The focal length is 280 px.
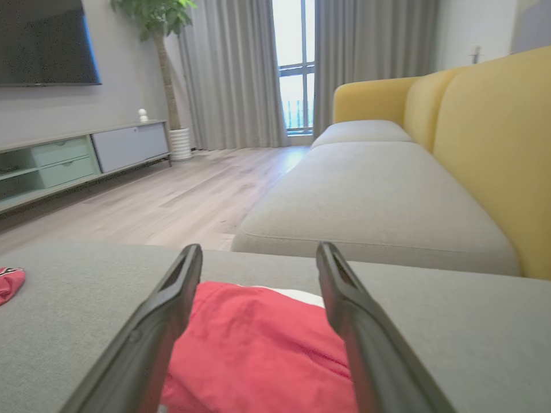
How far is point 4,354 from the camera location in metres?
0.261

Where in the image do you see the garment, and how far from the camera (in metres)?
(255, 344), 0.217 metres

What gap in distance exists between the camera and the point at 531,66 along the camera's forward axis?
63.9 cm

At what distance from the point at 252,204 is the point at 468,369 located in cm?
160.3

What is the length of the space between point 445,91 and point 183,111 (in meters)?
3.228

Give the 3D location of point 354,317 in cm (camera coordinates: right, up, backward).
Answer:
(2.1, -2.9, -7.3)

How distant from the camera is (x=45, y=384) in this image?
0.744 ft

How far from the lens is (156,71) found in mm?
3370

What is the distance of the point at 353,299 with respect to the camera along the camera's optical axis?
7.7 cm

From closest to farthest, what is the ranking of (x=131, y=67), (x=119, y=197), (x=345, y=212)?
(x=345, y=212)
(x=119, y=197)
(x=131, y=67)

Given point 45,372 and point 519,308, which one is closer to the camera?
point 45,372

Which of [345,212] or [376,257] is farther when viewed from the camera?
[345,212]

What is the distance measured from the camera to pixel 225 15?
11.671ft

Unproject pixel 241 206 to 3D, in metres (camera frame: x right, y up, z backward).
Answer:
(-0.216, -0.003, -1.771)

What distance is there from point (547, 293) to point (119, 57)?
3548 millimetres

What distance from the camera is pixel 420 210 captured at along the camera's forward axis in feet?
2.024

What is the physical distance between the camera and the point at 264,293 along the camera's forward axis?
0.267 metres

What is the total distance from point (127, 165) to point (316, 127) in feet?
7.435
